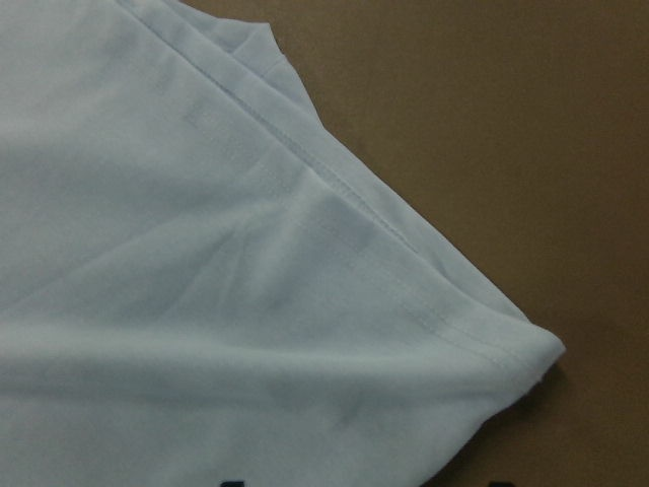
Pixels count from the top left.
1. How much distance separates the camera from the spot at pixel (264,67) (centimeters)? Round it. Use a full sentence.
In camera coordinates, the spot at pixel (264,67) has a depth of 21 cm.
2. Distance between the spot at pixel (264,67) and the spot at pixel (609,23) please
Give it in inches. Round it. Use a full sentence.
The distance of the spot at pixel (264,67) from the spot at pixel (609,23) is about 6 in.
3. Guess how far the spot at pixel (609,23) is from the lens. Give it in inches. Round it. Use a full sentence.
The estimated depth of the spot at pixel (609,23) from the camera is 8 in.
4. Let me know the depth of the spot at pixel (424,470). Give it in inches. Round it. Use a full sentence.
The spot at pixel (424,470) appears at a camera distance of 7 in.
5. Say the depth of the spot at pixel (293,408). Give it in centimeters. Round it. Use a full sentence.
Along the camera's viewing axis, the spot at pixel (293,408) is 18 cm out.
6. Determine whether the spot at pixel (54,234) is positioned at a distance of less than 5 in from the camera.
No.
